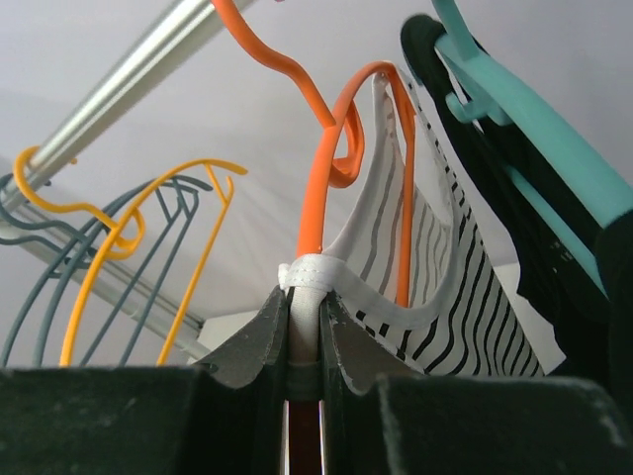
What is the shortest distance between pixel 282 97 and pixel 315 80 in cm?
5.6

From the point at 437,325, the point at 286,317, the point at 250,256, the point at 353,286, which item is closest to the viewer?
the point at 286,317

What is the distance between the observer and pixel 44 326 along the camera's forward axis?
33.1 cm

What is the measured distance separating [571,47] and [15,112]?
2.670 ft

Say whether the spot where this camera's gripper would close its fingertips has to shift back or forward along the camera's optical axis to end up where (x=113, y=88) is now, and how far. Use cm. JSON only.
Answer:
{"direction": "forward", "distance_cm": 5.5}

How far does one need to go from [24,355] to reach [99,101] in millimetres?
843

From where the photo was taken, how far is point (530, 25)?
1.268ft

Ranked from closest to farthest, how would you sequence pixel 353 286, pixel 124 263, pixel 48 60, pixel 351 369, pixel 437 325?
pixel 351 369 < pixel 353 286 < pixel 437 325 < pixel 48 60 < pixel 124 263

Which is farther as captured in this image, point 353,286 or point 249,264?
point 249,264

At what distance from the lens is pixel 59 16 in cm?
49.8

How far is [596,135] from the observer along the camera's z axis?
1.496ft

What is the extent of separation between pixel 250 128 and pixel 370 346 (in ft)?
1.718

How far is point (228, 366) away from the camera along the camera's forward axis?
0.246ft

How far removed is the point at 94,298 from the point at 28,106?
488mm

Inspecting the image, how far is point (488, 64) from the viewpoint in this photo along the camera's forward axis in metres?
0.141

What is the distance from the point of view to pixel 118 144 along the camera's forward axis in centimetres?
65.8

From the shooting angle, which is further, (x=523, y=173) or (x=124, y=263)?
(x=124, y=263)

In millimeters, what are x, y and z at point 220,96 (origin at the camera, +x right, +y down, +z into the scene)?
(-134, -200, 535)

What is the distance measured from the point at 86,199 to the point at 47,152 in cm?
61.1

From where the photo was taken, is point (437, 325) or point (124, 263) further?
point (124, 263)

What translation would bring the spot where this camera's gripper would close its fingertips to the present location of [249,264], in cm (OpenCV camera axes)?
(-14.2, 3.2, 70.2)

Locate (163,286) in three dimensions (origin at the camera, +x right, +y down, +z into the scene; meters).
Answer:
(-0.412, 0.123, 1.042)

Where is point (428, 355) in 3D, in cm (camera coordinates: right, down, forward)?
(6.1, 6.2, 20.8)

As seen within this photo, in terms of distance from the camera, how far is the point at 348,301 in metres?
0.137

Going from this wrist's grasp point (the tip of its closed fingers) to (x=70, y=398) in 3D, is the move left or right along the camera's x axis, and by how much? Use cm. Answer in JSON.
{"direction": "left", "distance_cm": 1.7}

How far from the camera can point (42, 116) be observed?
2.100 ft

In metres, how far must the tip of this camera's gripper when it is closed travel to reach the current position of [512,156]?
0.135
